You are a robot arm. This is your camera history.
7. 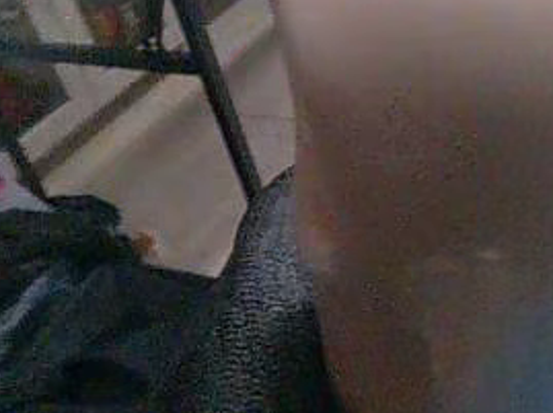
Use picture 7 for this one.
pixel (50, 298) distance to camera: 1141 mm.
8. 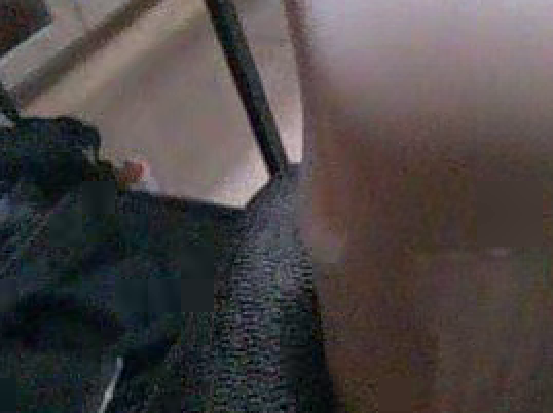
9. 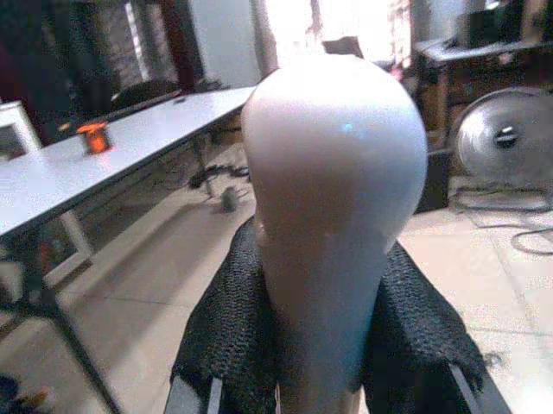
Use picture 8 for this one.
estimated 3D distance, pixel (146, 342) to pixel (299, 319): 637 mm.
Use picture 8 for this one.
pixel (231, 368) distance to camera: 64 mm.
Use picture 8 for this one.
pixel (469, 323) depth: 54 mm.
